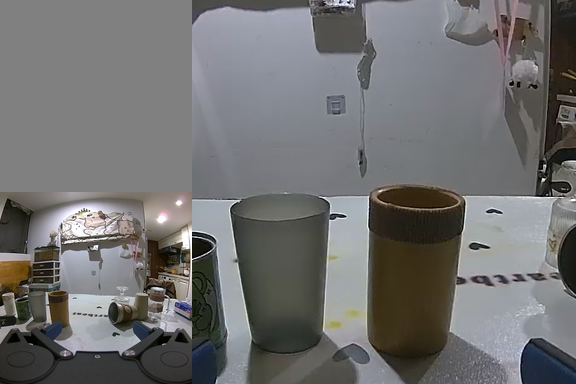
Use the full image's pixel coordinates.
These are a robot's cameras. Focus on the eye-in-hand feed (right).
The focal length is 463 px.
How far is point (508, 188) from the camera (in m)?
1.456
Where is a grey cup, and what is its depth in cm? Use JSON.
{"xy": [280, 271], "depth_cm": 33.2}
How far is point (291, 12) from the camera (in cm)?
123.4
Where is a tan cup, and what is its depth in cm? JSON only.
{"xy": [413, 269], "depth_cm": 33.0}
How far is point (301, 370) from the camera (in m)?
0.336
